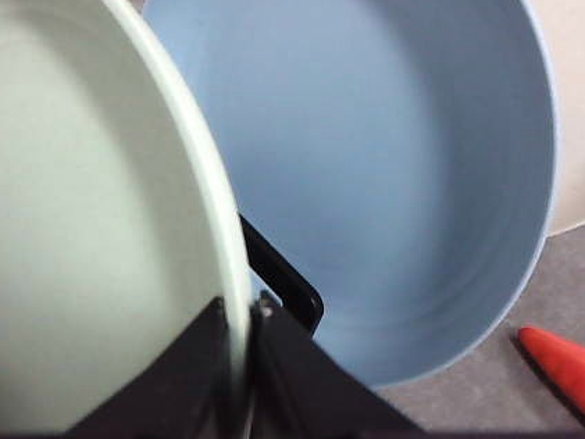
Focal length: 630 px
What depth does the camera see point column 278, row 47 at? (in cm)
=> Around 27.8 cm.
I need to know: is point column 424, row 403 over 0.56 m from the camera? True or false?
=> false
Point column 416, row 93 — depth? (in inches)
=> Estimated at 9.5 in.
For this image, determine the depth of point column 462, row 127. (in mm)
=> Depth: 227 mm.
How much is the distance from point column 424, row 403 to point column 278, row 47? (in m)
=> Around 0.183 m, point to point.
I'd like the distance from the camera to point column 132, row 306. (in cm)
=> 15.3 cm.
